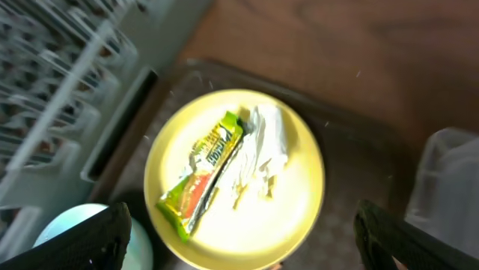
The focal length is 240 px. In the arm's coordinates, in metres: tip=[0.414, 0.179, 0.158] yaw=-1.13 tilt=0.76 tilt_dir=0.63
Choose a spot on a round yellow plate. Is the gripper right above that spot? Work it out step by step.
Round yellow plate: pixel (247, 224)
Spot straight below the gripper: (266, 217)
Error right in the picture ≈ -0.020 m
Error up in the picture ≈ -0.007 m
Picture right, in the arm's axes = (cos(yaw), sin(yaw)) = (cos(-1.13), sin(-1.13)) = (0.427, -0.904)
Picture up, in the arm's axes = (-sin(yaw), cos(yaw)) = (0.904, 0.427)
Move = error right × picture right + error up × picture up = -0.020 × (0.427, -0.904) + (-0.007) × (0.904, 0.427) = (-0.015, 0.015) m
Goal = tip + move = (0.414, 0.179) + (-0.015, 0.015) = (0.399, 0.194) m
Distance to move = √((-0.015)² + 0.015²) = 0.021 m
Lined up (within 0.02 m)? 0.021 ≥ 0.02, so no
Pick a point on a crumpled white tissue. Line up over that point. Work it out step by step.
Crumpled white tissue: pixel (261, 150)
Spot straight below the gripper: (266, 217)
Error right in the picture ≈ -0.001 m
Error up in the picture ≈ 0.062 m
Picture right, in the arm's axes = (cos(yaw), sin(yaw)) = (cos(-1.13), sin(-1.13)) = (0.427, -0.904)
Picture up, in the arm's axes = (-sin(yaw), cos(yaw)) = (0.904, 0.427)
Move = error right × picture right + error up × picture up = -0.001 × (0.427, -0.904) + 0.062 × (0.904, 0.427) = (0.056, 0.027) m
Goal = tip + move = (0.414, 0.179) + (0.056, 0.027) = (0.470, 0.206) m
Distance to move = √(0.056² + 0.027²) = 0.062 m
Lined up to begin with (within 0.02 m)? 0.062 ≥ 0.02, so no
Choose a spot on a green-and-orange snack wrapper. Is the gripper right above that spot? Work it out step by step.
Green-and-orange snack wrapper: pixel (202, 169)
Spot straight below the gripper: (266, 217)
Error right in the picture ≈ -0.064 m
Error up in the picture ≈ 0.048 m
Picture right, in the arm's axes = (cos(yaw), sin(yaw)) = (cos(-1.13), sin(-1.13)) = (0.427, -0.904)
Picture up, in the arm's axes = (-sin(yaw), cos(yaw)) = (0.904, 0.427)
Move = error right × picture right + error up × picture up = -0.064 × (0.427, -0.904) + 0.048 × (0.904, 0.427) = (0.016, 0.078) m
Goal = tip + move = (0.414, 0.179) + (0.016, 0.078) = (0.430, 0.257) m
Distance to move = √(0.016² + 0.078²) = 0.080 m
Lined up (within 0.02 m)? 0.080 ≥ 0.02, so no
